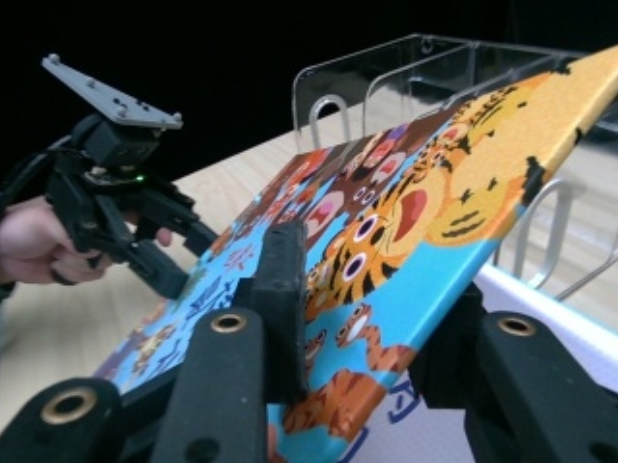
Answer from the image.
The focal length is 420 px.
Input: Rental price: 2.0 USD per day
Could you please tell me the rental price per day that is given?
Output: The rental price given is 2.0 USD per day.
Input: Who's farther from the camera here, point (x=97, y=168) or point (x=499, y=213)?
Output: point (x=97, y=168)
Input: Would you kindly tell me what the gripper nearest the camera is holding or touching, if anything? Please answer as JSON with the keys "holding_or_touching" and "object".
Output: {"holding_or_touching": true, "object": "colorful picture book"}
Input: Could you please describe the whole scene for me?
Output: A colorful item covered in cartoon animals is tilted between black gripper fingers in the foreground, above a light wooden surface. On the left, a person's hand is at another black gripper device with a small green light. A clear organizer with dividers stands in the background against a dark backdrop.
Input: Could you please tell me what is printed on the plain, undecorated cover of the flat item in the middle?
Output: The cover isn't actually plain; it is decorated with colorful cartoon animals, including tigers, on a blue background.
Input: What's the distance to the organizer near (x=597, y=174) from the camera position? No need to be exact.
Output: Somewhere near 309 millimeters.
